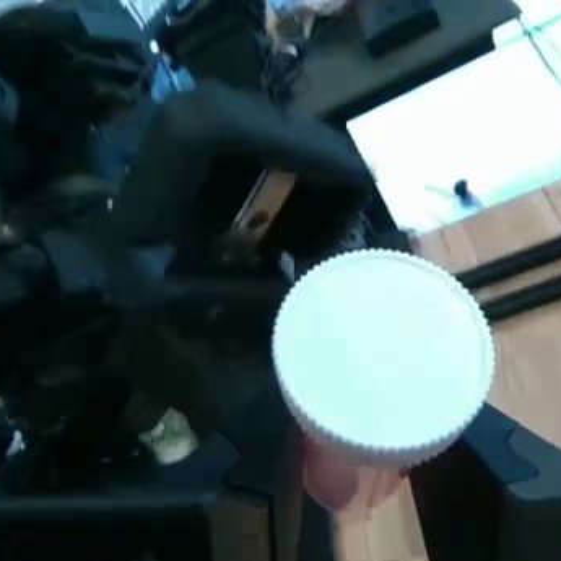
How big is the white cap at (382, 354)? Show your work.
Actual span ≈ 2.9 cm
Edges: (335, 259), (434, 456)
Apparent span = sqrt((434 - 335)^2 + (456 - 259)^2) = 220 px
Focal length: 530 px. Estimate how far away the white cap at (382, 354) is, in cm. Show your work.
Distance = focal length * actual span / apparent span = 530 * 2.9 / 220 = 7.0 cm
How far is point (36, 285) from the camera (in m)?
0.133
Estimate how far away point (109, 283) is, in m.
0.151
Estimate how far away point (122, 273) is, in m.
0.151
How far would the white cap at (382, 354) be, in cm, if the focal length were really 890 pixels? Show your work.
Distance = focal length * actual span / apparent span = 890 * 2.9 / 220 = 11.7 cm
